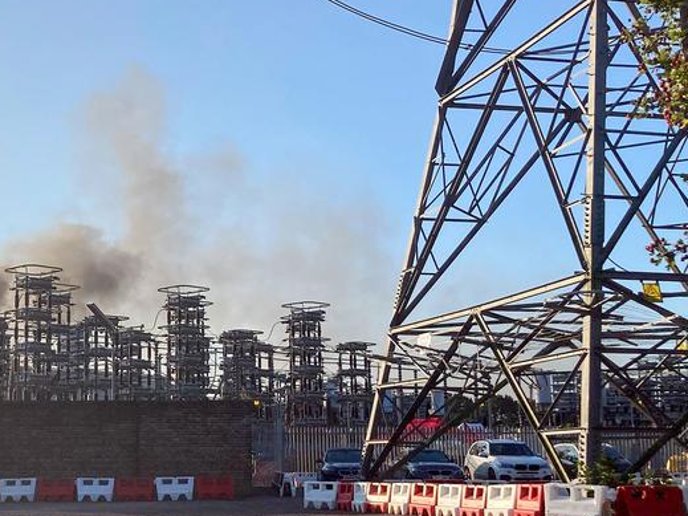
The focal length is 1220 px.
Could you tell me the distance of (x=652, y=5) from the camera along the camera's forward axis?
7.16 meters

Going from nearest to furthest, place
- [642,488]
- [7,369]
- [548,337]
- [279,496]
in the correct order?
[642,488] → [548,337] → [279,496] → [7,369]

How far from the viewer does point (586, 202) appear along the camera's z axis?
18.7 m

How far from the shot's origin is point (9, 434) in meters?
34.8

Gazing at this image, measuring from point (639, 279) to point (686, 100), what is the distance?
1226 centimetres

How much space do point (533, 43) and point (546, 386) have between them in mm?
23050

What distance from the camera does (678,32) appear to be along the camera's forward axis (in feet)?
22.2

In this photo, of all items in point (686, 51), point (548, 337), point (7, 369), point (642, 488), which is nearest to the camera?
point (686, 51)

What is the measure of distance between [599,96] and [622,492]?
5.97 meters

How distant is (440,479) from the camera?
3282 centimetres

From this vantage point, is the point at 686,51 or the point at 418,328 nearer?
the point at 686,51

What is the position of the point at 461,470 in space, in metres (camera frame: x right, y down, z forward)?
(3.37, 6.07, 35.26)

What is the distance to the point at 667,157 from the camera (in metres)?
18.8

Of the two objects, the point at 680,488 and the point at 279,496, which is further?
the point at 279,496

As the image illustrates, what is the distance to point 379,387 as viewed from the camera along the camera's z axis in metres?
25.7

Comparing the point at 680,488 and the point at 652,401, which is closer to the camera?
the point at 680,488

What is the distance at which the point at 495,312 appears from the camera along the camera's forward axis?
71.4 feet

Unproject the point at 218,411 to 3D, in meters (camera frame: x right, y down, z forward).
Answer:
(-3.66, 4.46, 35.53)

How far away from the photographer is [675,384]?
25648 millimetres

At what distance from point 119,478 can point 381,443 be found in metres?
11.4

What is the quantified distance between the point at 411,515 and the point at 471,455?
35.0 feet

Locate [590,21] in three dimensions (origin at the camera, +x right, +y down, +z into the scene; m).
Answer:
(3.85, -3.68, 18.98)

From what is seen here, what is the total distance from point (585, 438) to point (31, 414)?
20532 millimetres
